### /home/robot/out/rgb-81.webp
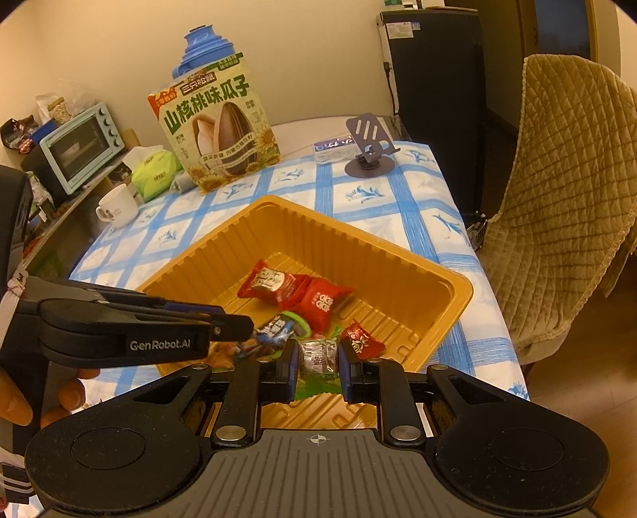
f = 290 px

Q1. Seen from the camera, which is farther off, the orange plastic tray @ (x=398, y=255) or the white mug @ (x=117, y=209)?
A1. the white mug

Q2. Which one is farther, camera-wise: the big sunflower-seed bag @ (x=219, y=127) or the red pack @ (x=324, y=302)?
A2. the big sunflower-seed bag

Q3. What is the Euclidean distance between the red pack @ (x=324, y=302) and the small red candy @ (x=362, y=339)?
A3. 0.052 metres

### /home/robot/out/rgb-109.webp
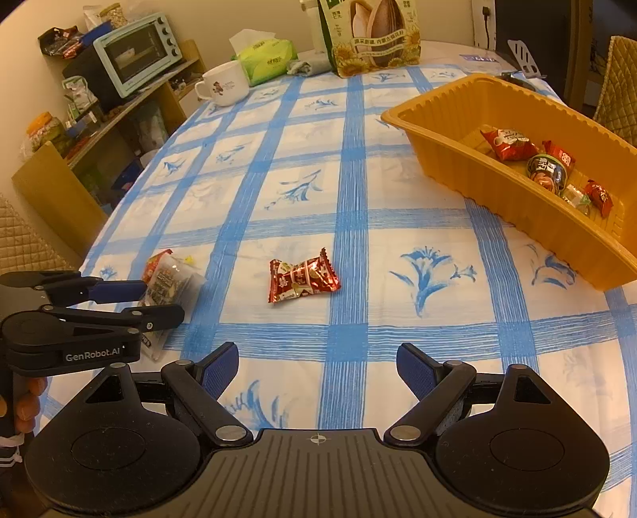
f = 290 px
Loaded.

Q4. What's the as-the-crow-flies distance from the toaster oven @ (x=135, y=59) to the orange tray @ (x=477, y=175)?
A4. 1.313 metres

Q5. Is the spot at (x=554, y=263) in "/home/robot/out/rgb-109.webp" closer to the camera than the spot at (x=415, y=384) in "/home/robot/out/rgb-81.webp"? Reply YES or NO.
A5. NO

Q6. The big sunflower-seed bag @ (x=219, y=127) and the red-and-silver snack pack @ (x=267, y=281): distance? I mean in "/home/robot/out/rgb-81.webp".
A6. 0.371 metres

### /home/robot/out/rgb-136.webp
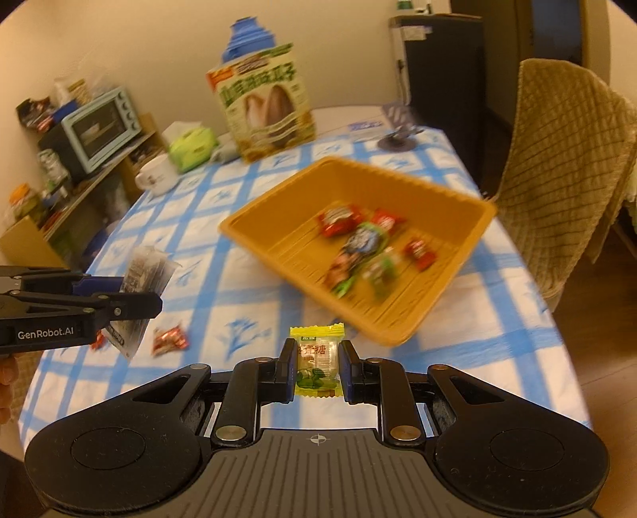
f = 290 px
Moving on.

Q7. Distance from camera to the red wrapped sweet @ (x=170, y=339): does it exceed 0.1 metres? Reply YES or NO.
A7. YES

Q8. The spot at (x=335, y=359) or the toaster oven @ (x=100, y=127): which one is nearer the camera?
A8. the spot at (x=335, y=359)

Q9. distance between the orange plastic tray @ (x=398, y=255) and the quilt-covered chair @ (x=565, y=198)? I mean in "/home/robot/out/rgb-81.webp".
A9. 0.552 metres

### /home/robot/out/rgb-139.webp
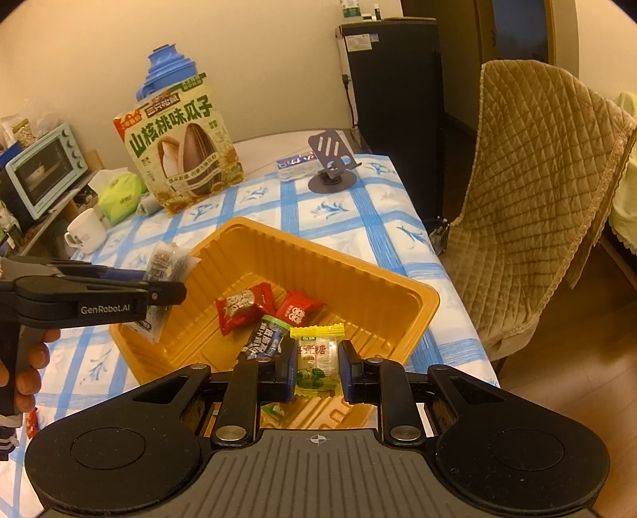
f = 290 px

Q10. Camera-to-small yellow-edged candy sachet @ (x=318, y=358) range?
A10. 0.132 metres

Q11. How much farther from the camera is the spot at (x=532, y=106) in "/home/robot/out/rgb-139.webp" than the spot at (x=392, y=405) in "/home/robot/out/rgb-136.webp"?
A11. 0.364 metres

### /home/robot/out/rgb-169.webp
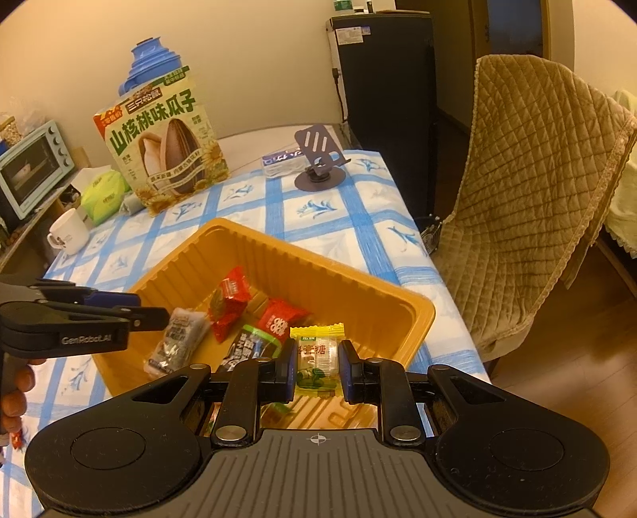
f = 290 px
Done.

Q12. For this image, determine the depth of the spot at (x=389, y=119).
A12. 0.802 metres

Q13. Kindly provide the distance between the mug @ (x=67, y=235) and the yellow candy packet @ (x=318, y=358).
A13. 0.659 metres

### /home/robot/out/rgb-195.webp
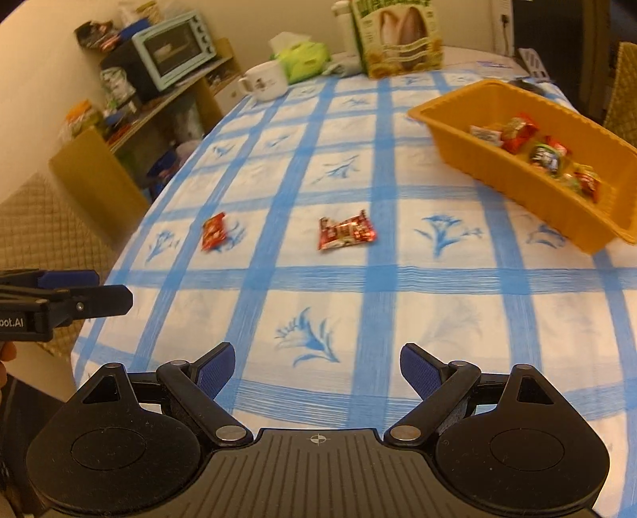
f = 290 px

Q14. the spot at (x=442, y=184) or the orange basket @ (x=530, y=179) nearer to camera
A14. the orange basket @ (x=530, y=179)

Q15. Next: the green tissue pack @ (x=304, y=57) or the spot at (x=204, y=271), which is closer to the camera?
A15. the spot at (x=204, y=271)

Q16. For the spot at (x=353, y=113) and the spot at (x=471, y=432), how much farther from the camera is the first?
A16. 0.394 metres

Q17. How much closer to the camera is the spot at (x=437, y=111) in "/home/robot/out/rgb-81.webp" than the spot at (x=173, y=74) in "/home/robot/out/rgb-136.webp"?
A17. 0.297 metres

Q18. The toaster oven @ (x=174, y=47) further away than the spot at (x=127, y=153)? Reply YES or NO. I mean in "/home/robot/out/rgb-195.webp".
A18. NO

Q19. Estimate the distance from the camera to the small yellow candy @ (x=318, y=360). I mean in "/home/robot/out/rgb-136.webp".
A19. 0.131 metres

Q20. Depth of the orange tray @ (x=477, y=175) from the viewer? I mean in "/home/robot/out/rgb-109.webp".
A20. 0.204 metres

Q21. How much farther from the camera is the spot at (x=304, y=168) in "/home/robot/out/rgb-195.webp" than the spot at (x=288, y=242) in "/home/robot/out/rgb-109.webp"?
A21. 0.119 metres

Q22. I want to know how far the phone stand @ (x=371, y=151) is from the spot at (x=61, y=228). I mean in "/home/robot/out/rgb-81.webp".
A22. 1.537 metres

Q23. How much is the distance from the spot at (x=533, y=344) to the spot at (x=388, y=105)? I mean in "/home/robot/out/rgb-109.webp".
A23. 0.369 metres

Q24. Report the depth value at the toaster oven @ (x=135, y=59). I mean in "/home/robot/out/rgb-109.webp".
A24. 0.796 metres

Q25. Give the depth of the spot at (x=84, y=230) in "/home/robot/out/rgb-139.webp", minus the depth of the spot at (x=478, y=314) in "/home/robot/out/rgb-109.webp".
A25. 0.334 metres

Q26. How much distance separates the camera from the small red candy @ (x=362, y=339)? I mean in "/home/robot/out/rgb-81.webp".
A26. 0.243 metres

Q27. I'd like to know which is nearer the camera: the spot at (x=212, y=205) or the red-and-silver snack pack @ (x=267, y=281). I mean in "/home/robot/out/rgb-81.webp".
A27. the red-and-silver snack pack @ (x=267, y=281)

